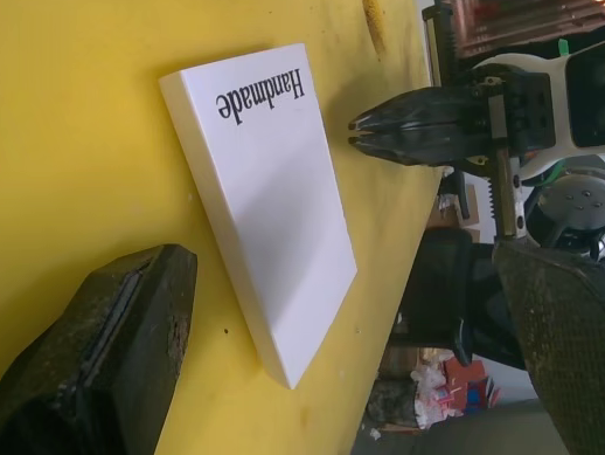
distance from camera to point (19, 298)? About 0.07 metres from the camera.
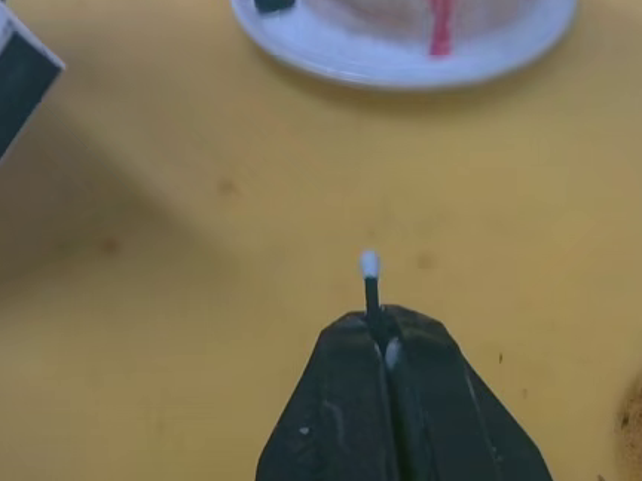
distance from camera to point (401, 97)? About 0.19 metres from the camera.
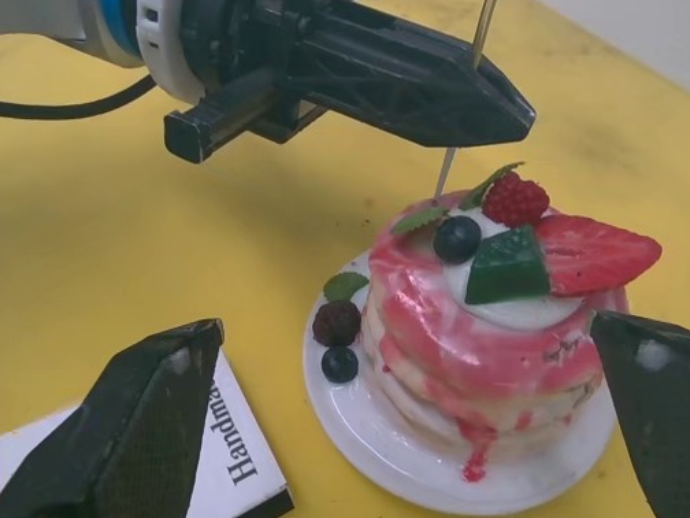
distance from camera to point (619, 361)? About 0.09 metres from the camera.
